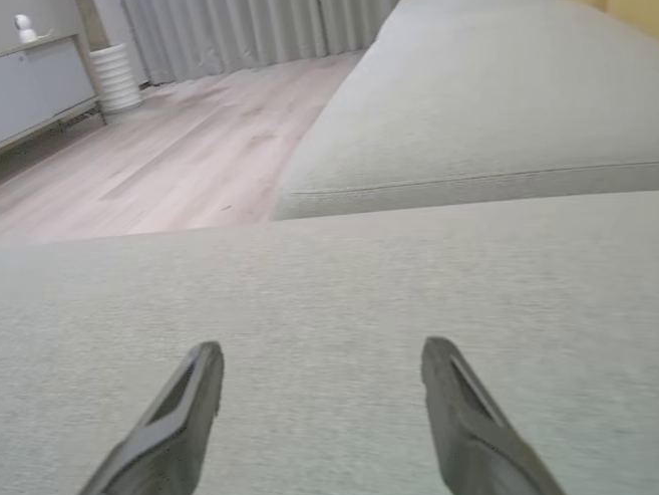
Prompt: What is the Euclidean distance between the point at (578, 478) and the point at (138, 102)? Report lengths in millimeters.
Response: 3561

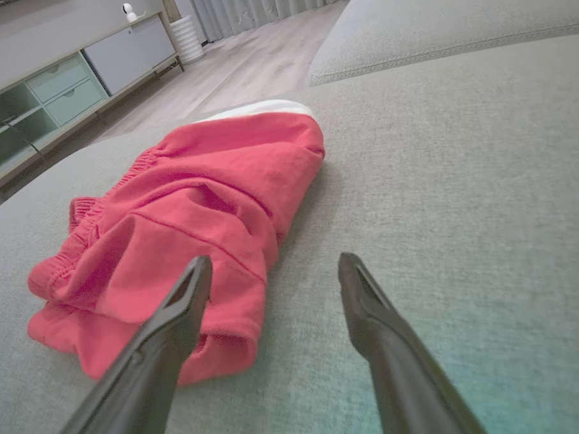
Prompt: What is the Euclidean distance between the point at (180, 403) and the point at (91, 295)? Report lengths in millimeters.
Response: 72

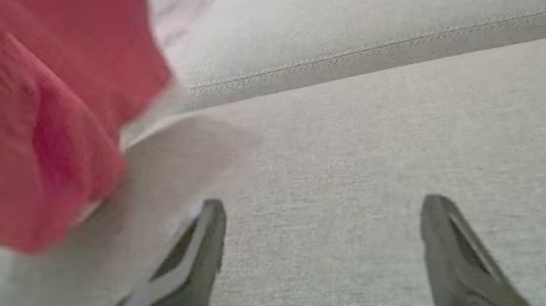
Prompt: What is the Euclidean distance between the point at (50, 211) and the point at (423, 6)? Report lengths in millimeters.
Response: 428

